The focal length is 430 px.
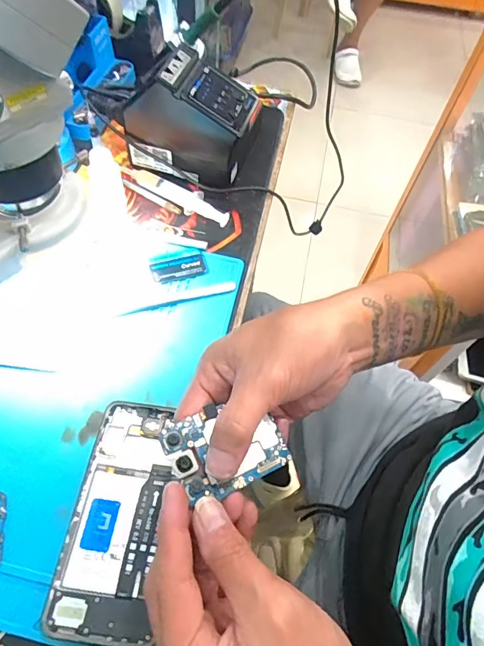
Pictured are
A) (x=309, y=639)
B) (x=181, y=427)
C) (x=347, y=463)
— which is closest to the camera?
(x=309, y=639)

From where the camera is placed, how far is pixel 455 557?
268 millimetres

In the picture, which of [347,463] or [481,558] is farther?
[347,463]

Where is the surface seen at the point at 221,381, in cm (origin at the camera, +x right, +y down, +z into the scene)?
(-1.2, 3.5, 25.9)

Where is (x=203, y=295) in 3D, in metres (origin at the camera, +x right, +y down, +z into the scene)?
(-0.037, -0.026, 0.422)

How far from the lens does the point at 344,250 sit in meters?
1.542

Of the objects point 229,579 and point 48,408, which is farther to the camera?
point 48,408

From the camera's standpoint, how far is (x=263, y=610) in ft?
0.610

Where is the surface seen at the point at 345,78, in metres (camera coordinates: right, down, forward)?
(0.447, -1.053, 1.862)

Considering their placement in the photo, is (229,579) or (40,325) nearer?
(229,579)

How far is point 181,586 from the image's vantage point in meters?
0.195

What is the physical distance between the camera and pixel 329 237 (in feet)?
4.952

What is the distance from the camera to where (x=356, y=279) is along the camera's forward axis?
1.618 m

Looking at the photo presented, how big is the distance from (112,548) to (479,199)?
0.688 meters

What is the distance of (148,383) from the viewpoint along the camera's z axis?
0.371m

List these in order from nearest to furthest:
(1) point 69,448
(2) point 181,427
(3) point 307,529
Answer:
1. (2) point 181,427
2. (1) point 69,448
3. (3) point 307,529

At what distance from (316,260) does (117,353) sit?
4.121 ft

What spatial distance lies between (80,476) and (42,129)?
247mm

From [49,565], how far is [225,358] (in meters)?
0.198

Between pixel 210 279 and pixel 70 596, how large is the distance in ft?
0.923

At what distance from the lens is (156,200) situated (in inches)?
19.03

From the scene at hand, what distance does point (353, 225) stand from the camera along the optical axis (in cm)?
148.7

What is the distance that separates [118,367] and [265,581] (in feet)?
0.757
